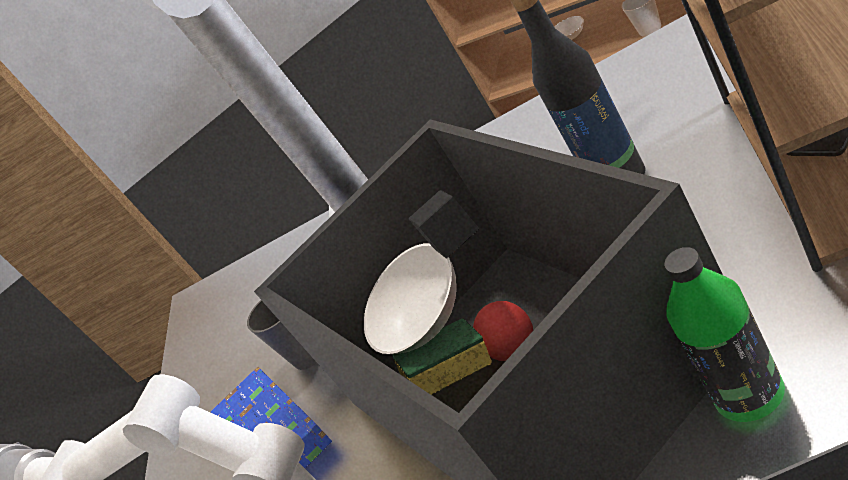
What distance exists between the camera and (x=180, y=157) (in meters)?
3.851

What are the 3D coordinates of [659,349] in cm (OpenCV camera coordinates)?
(22.2, 10.3, 92.0)

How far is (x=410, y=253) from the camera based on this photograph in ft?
3.805

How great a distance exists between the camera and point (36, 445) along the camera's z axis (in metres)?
2.850

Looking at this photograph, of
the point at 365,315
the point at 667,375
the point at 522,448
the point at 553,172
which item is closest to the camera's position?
the point at 522,448

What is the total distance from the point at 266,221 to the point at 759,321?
7.463 feet

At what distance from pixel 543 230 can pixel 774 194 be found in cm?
26.8

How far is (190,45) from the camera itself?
150.29 inches

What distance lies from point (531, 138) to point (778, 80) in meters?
0.513

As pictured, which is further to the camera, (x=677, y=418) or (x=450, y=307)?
(x=450, y=307)

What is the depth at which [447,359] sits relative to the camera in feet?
3.539

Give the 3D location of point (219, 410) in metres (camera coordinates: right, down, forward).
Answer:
(-0.275, 0.229, 1.311)

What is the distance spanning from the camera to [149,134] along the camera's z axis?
151.91 inches

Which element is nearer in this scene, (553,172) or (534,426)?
(534,426)

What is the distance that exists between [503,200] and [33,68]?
114.19 inches

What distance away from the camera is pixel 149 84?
3.793m

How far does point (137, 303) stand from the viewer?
2.647 metres
